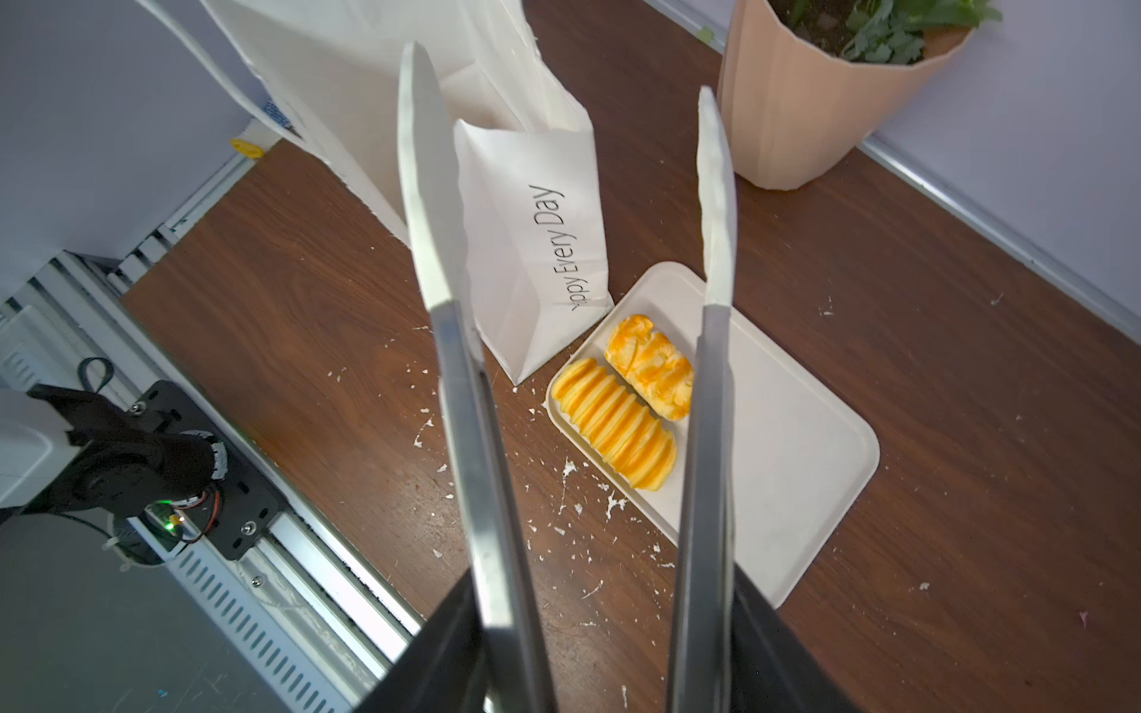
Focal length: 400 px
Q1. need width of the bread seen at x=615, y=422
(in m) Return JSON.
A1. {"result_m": 0.060}

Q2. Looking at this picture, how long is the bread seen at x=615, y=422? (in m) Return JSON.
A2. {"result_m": 0.139}

